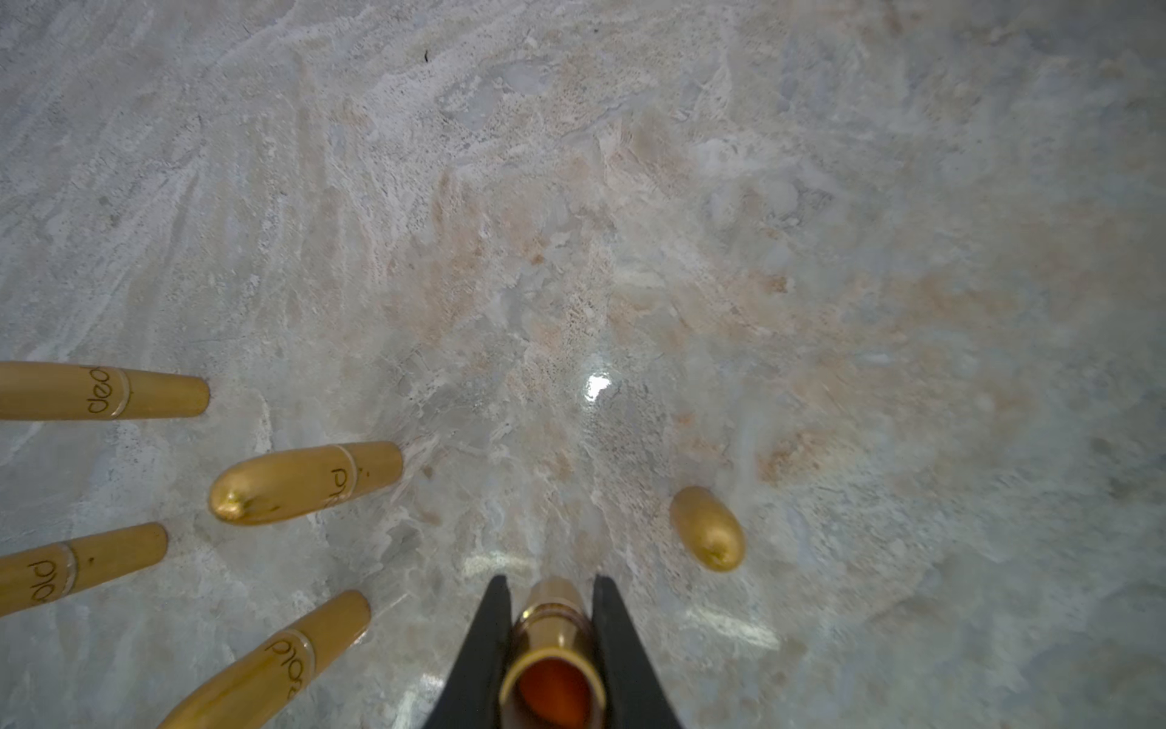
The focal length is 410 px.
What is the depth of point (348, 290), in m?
0.186
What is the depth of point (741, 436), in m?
0.154
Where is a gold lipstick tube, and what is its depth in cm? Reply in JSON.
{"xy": [285, 484], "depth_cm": 11.3}
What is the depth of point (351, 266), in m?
0.187
